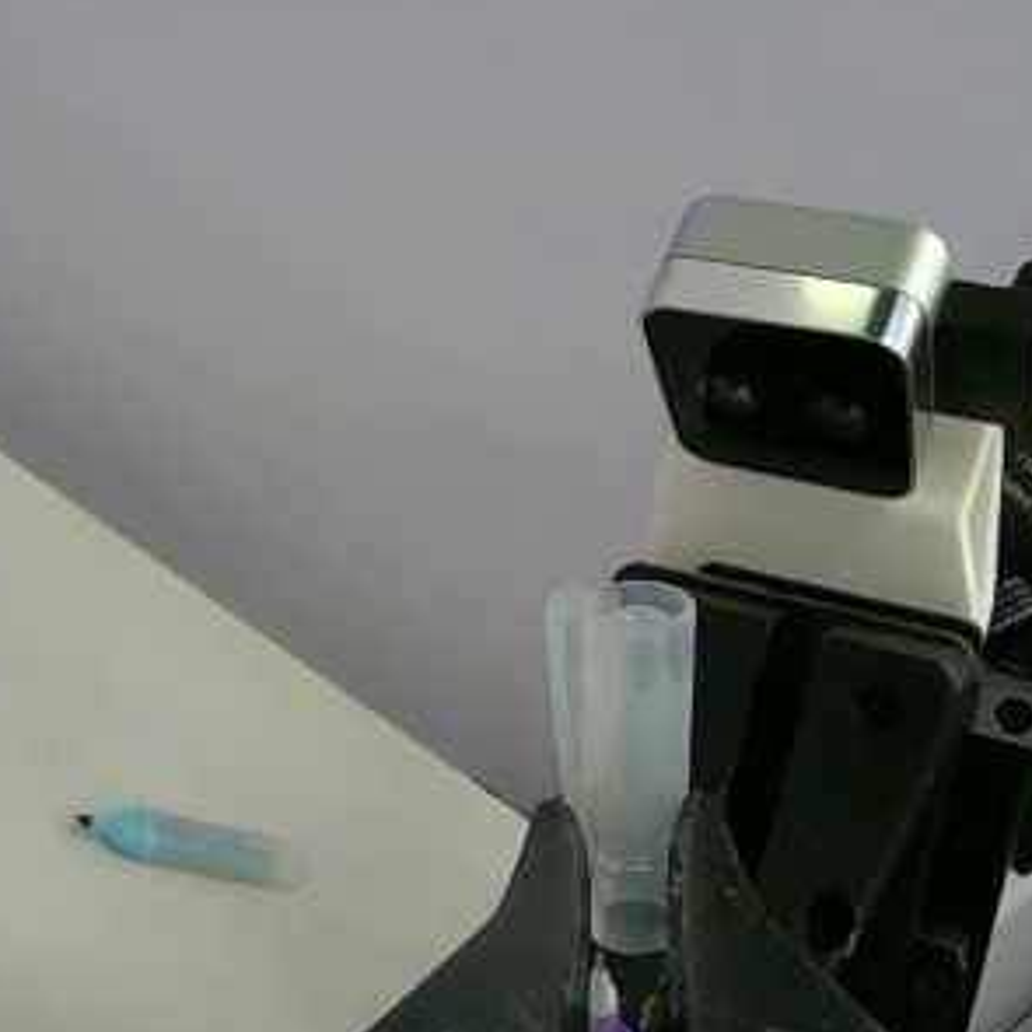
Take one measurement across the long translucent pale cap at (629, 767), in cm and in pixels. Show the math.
True span ~ 1.3 cm
Edge pixels: (561, 767), (687, 767)
Apparent span = 687 - 561 = 126 px
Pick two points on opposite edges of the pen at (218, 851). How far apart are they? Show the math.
True span ~ 10.2 cm
Edge pixels: (78, 819), (306, 872)
Apparent span = sqrt((306 - 78)**2 + (872 - 819)**2) = 234 px
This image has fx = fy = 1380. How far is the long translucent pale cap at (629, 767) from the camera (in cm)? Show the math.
Depth = focal length * true span / apparent span = 1380 * 1.3 / 126 = 14.2 cm
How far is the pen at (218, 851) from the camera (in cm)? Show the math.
Depth = focal length * true span / apparent span = 1380 * 10.2 / 234 = 60.2 cm
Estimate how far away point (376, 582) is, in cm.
81.3
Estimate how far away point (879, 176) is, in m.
0.70
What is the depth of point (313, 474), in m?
0.79
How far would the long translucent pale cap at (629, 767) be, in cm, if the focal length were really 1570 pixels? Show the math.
Depth = focal length * true span / apparent span = 1570 * 1.3 / 126 = 16.2 cm
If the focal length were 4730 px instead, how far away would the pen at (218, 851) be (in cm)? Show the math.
Depth = focal length * true span / apparent span = 4730 * 10.2 / 234 = 206.2 cm
